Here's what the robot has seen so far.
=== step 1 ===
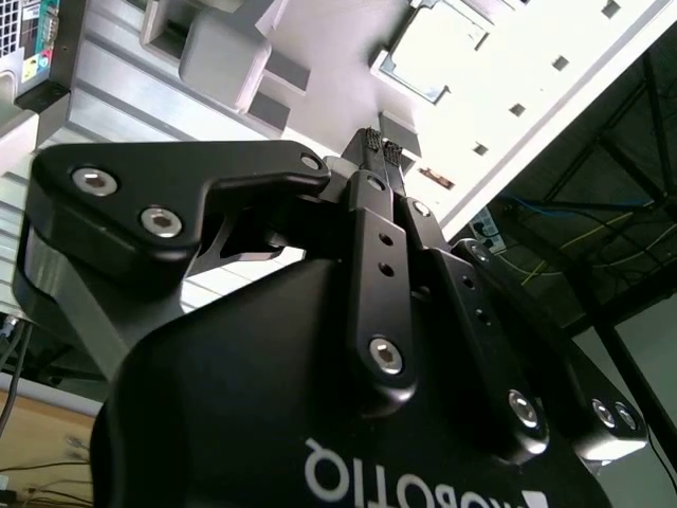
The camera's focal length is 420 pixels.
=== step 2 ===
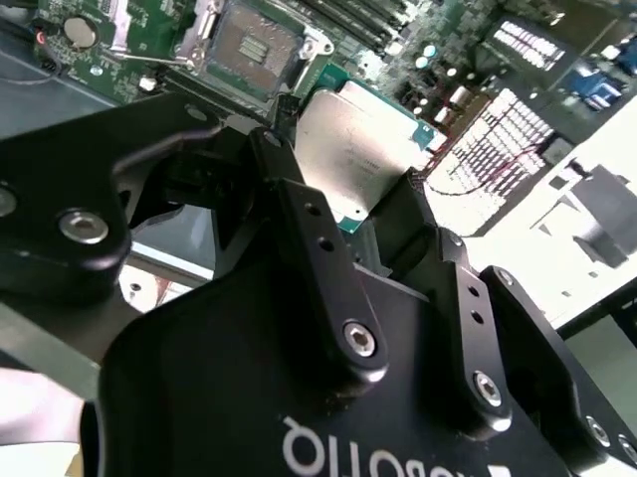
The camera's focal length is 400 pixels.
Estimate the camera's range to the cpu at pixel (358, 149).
Estimated at 14.4 centimeters.
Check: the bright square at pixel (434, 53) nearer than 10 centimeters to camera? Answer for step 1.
no
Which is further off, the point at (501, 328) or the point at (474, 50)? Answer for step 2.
Probably the point at (474, 50).
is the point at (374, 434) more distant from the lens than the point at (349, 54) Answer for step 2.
no
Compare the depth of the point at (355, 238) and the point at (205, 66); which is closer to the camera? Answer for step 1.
The point at (355, 238) is closer to the camera.
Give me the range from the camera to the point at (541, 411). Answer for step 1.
Maybe 8.0 centimeters.
